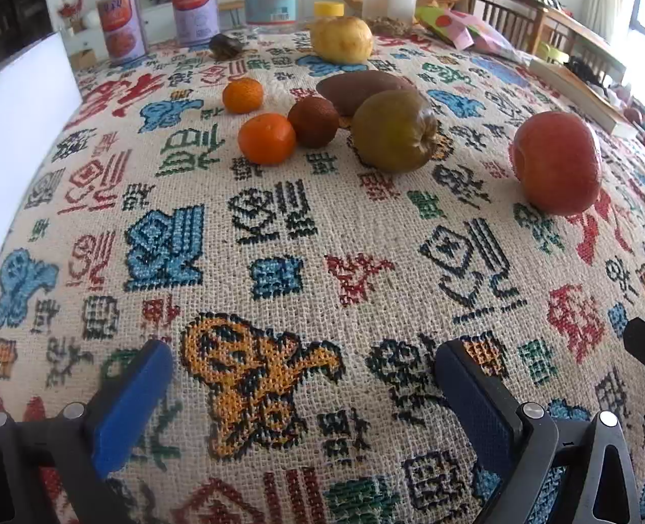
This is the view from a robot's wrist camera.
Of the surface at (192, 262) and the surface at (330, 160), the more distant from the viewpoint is the surface at (330, 160).
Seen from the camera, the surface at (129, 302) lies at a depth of 119mm.
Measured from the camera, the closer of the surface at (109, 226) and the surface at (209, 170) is the surface at (109, 226).
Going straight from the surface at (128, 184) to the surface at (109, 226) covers 35mm.
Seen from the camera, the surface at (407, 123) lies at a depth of 143mm.
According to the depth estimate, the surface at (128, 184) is 163mm from the camera.
